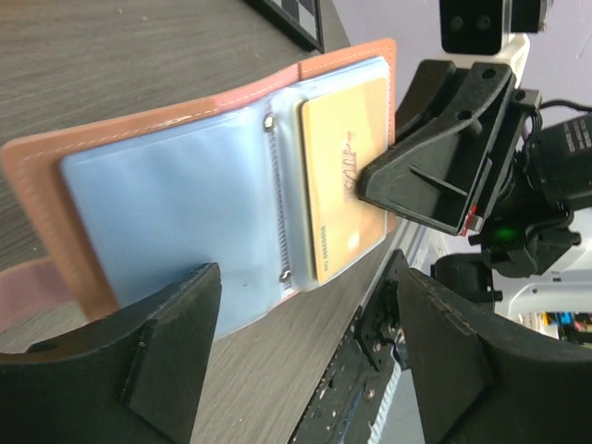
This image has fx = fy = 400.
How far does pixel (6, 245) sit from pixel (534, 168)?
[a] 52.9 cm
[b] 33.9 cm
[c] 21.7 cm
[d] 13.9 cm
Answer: [b]
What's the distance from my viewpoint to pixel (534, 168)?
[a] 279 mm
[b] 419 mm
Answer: [a]
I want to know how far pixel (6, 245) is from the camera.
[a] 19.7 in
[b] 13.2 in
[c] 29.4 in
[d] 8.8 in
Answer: [d]
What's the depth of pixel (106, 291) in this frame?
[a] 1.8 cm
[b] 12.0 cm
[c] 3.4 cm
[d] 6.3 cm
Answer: [b]
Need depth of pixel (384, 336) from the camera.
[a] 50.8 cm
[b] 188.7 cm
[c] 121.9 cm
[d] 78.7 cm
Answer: [a]
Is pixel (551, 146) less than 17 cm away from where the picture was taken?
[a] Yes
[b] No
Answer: [b]
